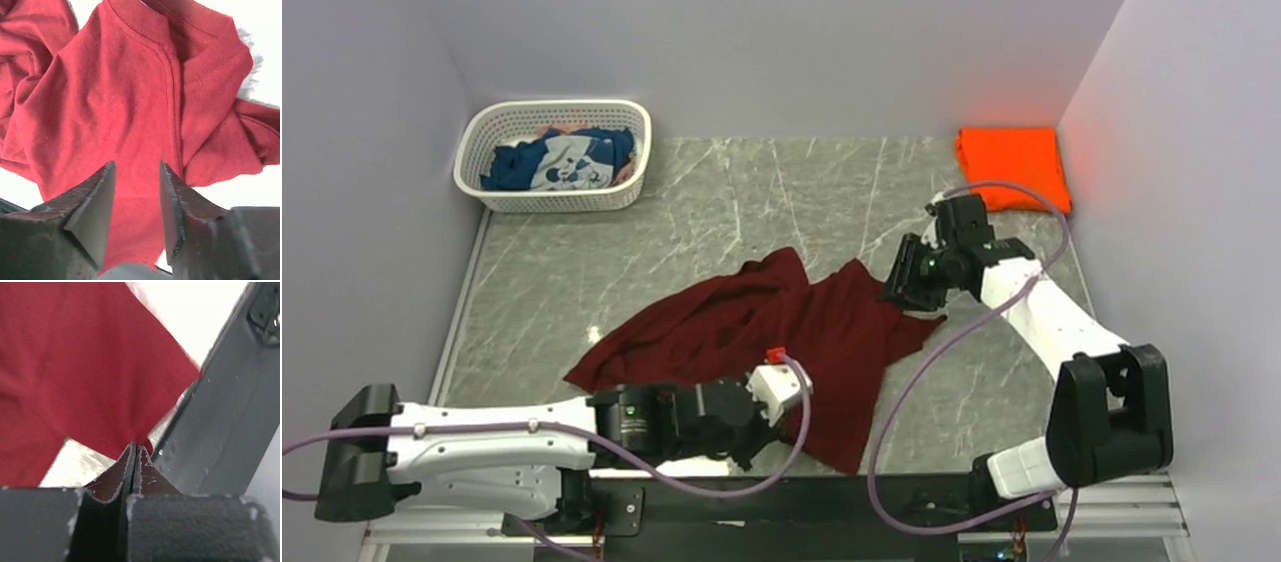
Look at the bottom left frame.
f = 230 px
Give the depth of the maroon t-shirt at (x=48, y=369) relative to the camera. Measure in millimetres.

Around 251 mm.

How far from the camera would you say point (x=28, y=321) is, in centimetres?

The camera is 24.8 cm from point (x=28, y=321).

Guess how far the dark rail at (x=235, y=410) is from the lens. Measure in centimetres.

The camera is 27.7 cm from the dark rail at (x=235, y=410).

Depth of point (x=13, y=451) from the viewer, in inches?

I'd say 9.8 in.

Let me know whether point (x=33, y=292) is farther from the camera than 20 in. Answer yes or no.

no

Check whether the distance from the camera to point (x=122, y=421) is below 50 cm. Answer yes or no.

yes

